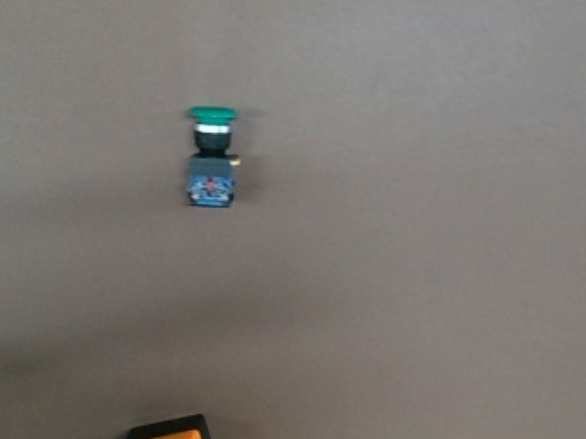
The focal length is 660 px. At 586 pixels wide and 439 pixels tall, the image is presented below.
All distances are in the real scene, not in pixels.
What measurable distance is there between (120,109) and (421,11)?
257mm

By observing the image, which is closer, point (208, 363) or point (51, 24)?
point (51, 24)

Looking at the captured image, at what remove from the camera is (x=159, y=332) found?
0.592 metres

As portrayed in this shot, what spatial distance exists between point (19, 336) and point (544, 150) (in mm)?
486

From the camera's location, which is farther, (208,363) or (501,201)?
(208,363)

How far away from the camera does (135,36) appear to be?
1.799ft

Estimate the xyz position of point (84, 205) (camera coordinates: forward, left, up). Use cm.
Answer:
(57.4, 17.6, 1.1)

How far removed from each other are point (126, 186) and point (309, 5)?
8.31 inches

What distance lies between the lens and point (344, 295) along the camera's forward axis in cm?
57.9

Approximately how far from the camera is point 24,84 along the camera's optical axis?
55.8cm

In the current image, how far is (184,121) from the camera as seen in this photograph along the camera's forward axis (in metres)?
0.558

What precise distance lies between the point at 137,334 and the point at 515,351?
0.342 meters

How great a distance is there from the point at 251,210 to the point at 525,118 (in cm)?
24.3

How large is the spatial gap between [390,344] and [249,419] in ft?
0.488

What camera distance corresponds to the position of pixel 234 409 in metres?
0.602

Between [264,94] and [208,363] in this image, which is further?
[208,363]

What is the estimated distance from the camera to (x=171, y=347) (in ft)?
1.948

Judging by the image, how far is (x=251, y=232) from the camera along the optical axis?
0.573m

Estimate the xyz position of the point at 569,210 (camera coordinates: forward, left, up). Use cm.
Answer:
(55.7, -24.0, 0.8)

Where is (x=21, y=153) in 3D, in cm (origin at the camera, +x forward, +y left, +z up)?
(56.9, 22.4, 5.3)

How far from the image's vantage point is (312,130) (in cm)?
55.6
